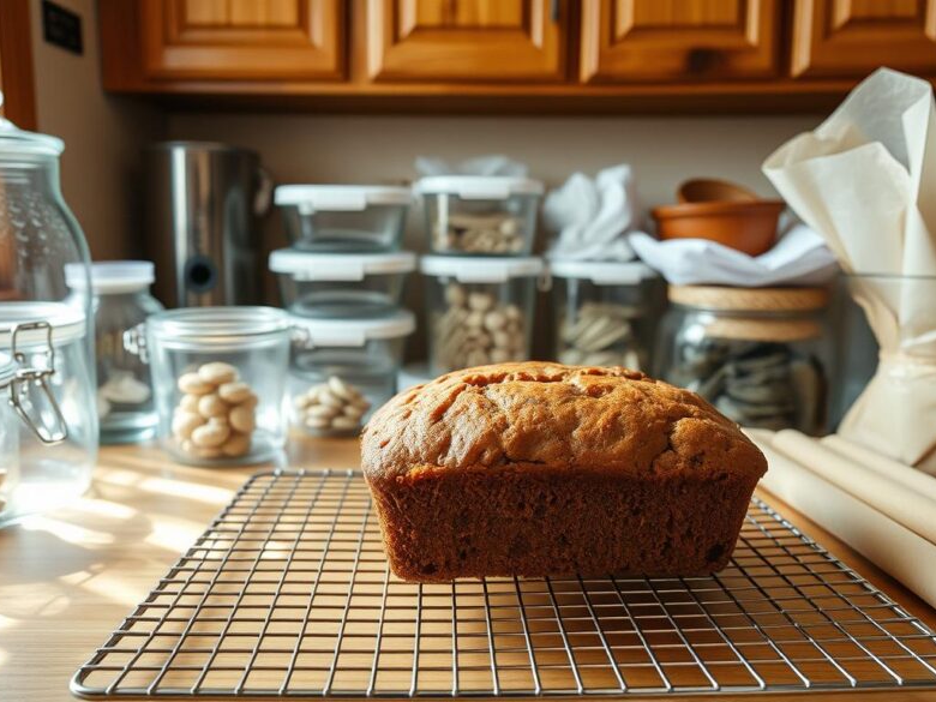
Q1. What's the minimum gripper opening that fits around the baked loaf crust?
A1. 11.1 cm

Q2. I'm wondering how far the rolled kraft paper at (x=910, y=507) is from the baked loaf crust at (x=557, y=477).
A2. 21.9 cm

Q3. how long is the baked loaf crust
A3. 21.1 cm

